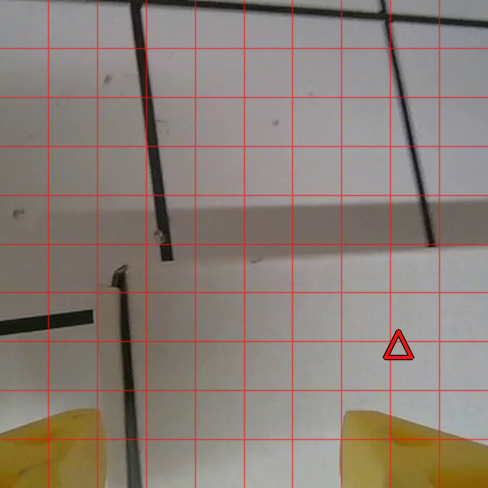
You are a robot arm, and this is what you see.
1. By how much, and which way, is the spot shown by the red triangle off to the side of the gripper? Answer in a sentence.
I'd say 5.1 cm to the right.
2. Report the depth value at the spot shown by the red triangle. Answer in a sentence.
It's 15.7 cm away.
